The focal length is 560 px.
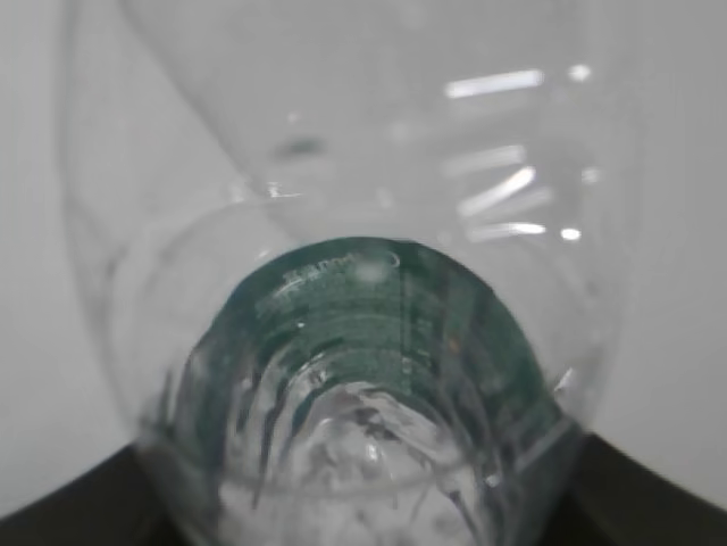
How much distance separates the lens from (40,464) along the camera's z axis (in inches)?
9.25

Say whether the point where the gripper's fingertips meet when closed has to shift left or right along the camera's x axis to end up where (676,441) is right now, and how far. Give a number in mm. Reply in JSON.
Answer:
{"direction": "right", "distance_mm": 236}

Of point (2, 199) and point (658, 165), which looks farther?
point (658, 165)

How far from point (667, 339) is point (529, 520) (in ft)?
1.265

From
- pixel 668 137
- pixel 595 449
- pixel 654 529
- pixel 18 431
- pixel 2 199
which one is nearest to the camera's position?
pixel 654 529

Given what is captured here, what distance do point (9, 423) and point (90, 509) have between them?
214 mm

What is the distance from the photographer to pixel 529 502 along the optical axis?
0.284 ft

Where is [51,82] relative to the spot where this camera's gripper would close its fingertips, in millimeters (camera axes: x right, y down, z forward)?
(-196, -132, 232)

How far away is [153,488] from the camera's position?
0.070 meters

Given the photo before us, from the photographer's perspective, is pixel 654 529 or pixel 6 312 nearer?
pixel 654 529

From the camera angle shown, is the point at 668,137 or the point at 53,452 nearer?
the point at 53,452

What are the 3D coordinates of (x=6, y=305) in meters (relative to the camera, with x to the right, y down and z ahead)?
(-0.172, 0.025, 0.269)

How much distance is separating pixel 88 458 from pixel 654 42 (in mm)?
424

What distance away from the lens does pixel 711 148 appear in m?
0.396

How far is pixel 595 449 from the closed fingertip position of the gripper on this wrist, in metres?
0.052

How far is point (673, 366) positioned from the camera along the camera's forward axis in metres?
0.418

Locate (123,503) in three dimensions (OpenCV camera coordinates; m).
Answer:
(-0.029, 0.029, 0.066)

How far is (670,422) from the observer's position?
42.4cm

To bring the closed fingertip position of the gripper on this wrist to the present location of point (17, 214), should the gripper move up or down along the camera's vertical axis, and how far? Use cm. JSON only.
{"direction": "up", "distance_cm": 4.6}

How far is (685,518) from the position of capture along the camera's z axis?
0.063 m

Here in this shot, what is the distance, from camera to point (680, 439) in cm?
42.5

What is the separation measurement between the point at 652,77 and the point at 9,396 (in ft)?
1.394

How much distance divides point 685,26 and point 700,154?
0.088 metres

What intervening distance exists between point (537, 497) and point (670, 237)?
378mm

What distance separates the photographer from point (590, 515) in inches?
2.51

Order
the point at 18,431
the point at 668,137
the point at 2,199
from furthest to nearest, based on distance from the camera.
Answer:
1. the point at 668,137
2. the point at 2,199
3. the point at 18,431

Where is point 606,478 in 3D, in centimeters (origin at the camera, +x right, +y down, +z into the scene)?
(3.1, 2.9, 7.3)
